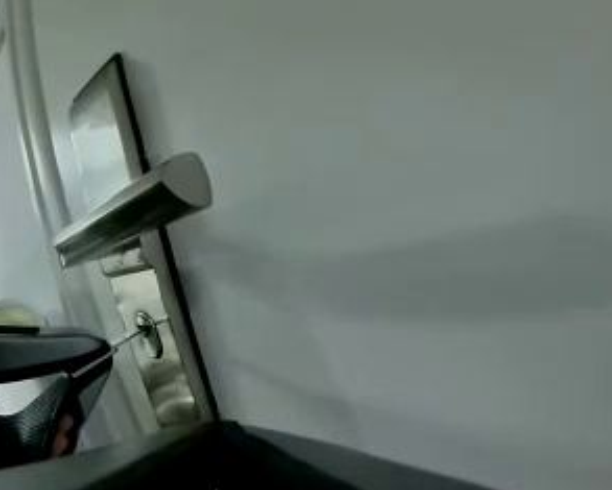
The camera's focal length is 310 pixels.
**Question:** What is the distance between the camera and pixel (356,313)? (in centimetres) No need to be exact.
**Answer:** From the viewpoint of this photo, pixel (356,313) is 15 centimetres away.

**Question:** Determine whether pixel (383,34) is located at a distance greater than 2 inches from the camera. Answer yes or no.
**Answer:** Yes

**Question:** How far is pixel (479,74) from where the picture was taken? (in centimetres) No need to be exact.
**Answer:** Pixel (479,74) sits 11 centimetres from the camera.

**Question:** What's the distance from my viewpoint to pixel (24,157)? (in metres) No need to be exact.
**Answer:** The camera is separated from pixel (24,157) by 0.28 metres.

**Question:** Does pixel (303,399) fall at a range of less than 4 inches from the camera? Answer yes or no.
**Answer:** No

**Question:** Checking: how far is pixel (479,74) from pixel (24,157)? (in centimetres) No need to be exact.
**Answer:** A straight line from pixel (479,74) to pixel (24,157) would be 44 centimetres long.

